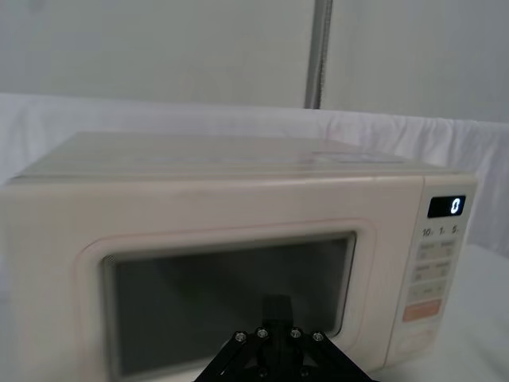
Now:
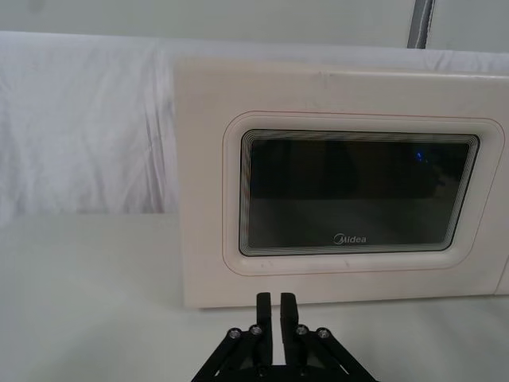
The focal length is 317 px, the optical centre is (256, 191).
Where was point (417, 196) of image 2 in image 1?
[304, 291]
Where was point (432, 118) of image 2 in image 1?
[309, 222]
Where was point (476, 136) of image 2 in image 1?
[353, 232]
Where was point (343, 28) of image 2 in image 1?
[245, 80]
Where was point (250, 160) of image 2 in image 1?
[113, 285]
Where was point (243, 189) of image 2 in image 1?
[108, 316]
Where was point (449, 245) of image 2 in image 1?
[339, 330]
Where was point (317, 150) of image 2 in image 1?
[193, 265]
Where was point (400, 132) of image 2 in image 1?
[279, 237]
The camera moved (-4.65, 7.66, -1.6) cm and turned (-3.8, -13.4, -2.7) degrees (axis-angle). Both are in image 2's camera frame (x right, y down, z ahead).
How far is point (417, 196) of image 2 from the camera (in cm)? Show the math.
Same point in image 1: (304, 291)
Lens distortion: small
Without the rotation = (304, 291) rotated by (3.8, 13.4, 2.7) degrees = (378, 278)
Parallax in y = 278 - 196 = 82 px
Pixels from centre = 278 - 191 = 87 px
Depth = (focal length × move down - pixels from centre × move ahead) / parallax = (317 × 7.66 - 87 × (-1.6)) / 82 = (2428.22 - (-139.2)) / 82 = 2567.42 / 82 = 31.3 cm
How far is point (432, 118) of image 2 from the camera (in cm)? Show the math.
Same point in image 1: (309, 222)
Lens distortion: small
Without the rotation = (309, 222) rotated by (3.8, 13.4, 2.7) degrees = (388, 207)
Parallax in y = 207 - 118 = 89 px
Pixels from centre = 207 - 191 = 16 px
Depth = (focal length × move down - pixels from centre × move ahead) / parallax = (317 × 7.66 - 16 × (-1.6)) / 89 = (2428.22 - (-25.6)) / 89 = 2453.82 / 89 = 27.6 cm
